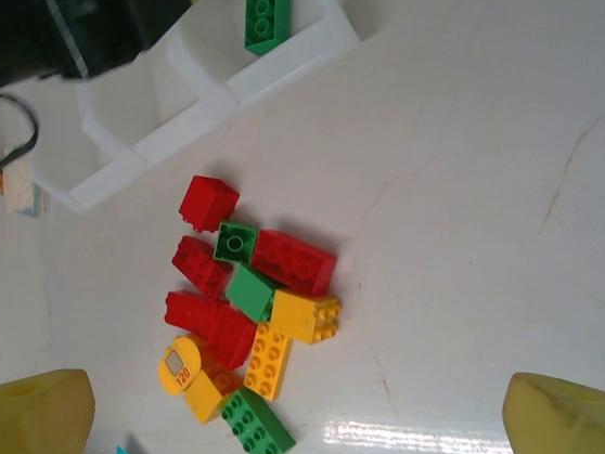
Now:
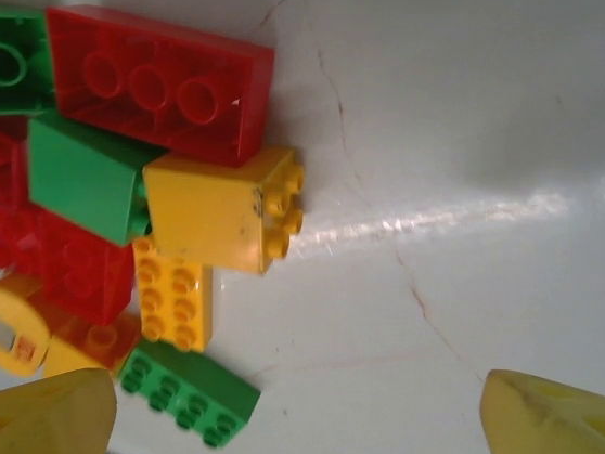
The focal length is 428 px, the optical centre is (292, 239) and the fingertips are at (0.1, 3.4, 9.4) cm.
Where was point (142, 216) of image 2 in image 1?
[268, 312]
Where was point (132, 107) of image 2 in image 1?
[278, 268]
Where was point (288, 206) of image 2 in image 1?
[329, 320]
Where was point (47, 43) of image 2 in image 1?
[253, 239]
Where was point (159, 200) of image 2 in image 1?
[277, 305]
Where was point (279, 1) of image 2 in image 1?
[343, 241]
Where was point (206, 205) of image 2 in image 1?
[295, 309]
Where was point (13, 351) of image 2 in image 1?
[177, 376]
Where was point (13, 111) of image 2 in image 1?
[232, 260]
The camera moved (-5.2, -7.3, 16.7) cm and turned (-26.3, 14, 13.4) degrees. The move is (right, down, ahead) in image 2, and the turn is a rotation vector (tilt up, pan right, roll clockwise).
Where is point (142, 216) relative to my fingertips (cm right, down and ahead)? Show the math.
In image 1: (268, 312)
Lens distortion: small
With the camera's turn undone = (268, 312) rotated by (26.3, -14, -13.4) degrees = (151, 128)
Shift in y = 128 - 216 = -88 px
Pixels from centre = 128 - 239 = -111 px
Depth = (focal length × move down - pixels from centre × move ahead) / shift = (428 × (-7.3) - (-111) × 16.7) / (-88) = (-3124.4 - (-1853.7)) / (-88) = -1270.7 / (-88) = 14.4 cm
Right of the camera = (x - centre x) × depth / focal length = (142 - 292) × 14.4 / 428 = -5.0 cm
Down from the camera = (y - centre y) × depth / focal length = (216 - 239) × 14.4 / 428 = -0.8 cm
Offset = (right, down, depth) - fingertips = (-5.0, -0.8, 14.4) - (0.1, 3.4, 9.4) = (-5.1, -4.2, 5.0) cm
Between the fingers? no
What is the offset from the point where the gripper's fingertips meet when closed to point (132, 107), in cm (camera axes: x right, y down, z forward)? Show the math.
In image 1: (278, 268)
Lens distortion: small
With the camera's turn undone = (278, 268) rotated by (26.3, -14, -13.4) degrees = (147, 77)
Shift in y = 77 - 107 = -30 px
Pixels from centre = 77 - 239 = -162 px
Depth = (focal length × move down - pixels from centre × move ahead) / shift = (428 × (-7.3) - (-162) × 16.7) / (-30) = (-3124.4 - (-2705.4)) / (-30) = -419 / (-30) = 14.0 cm
Right of the camera = (x - centre x) × depth / focal length = (132 - 292) × 14.0 / 428 = -5.2 cm
Down from the camera = (y - centre y) × depth / focal length = (107 - 239) × 14.0 / 428 = -4.3 cm
Offset = (right, down, depth) - fingertips = (-5.2, -4.3, 14.0) - (0.1, 3.4, 9.4) = (-5.3, -7.7, 4.6) cm
Between the fingers? no
